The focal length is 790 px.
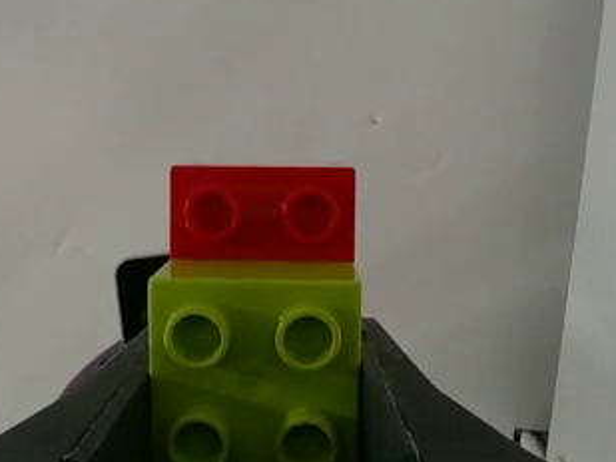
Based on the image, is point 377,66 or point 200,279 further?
point 377,66

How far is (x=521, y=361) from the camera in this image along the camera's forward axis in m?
0.733

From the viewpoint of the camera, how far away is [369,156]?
0.701 meters

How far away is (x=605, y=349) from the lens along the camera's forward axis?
54.8cm

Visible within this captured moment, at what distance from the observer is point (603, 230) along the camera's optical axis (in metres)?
0.571

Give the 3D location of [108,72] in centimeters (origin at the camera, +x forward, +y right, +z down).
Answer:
(68.6, -17.5, -13.9)

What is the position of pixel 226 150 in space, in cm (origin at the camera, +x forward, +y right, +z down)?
(69.9, -7.3, -7.1)

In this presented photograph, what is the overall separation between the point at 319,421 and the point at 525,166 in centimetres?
62.4

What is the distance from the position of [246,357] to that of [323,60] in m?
0.595

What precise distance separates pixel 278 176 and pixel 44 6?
619 mm

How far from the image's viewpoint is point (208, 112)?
0.693 m

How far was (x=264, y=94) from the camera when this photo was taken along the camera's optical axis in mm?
691

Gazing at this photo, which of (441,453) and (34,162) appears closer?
(441,453)

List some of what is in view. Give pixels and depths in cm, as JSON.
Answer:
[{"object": "lime green brick", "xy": [260, 347], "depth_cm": 11.5}]

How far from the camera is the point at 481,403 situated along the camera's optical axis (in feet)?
2.431

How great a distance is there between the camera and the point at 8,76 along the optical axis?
0.685 metres

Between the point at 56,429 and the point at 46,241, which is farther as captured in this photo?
the point at 46,241

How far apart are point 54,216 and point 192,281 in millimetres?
629
